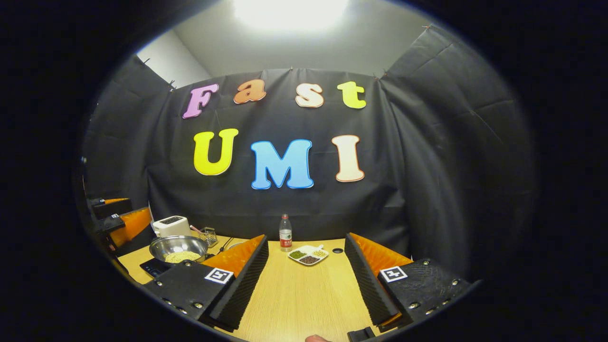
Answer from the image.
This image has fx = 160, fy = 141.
How much farther the surface at (318, 178) is than the bottle at pixel (285, 232) from the camera: 15.5 centimeters.
The surface at (349, 152) appears at a camera distance of 83.2 centimeters.
The camera is separated from the surface at (341, 227) by 80.2 centimeters.
